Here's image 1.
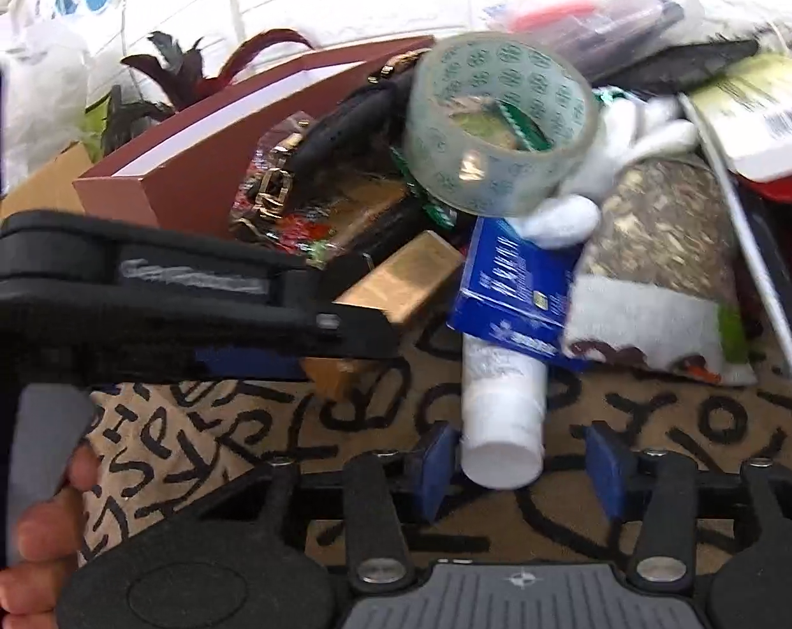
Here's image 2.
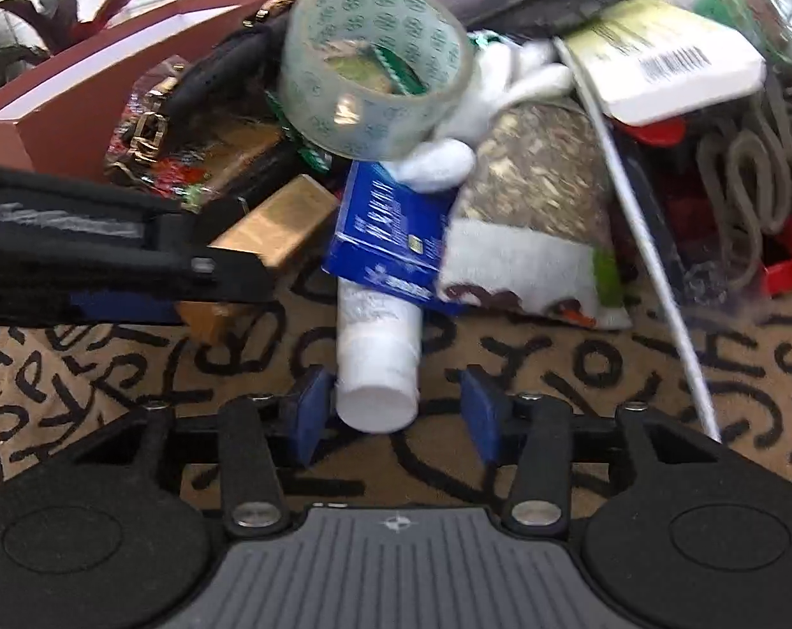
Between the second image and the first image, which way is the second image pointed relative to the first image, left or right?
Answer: Right
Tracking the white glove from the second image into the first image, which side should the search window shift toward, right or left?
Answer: Right
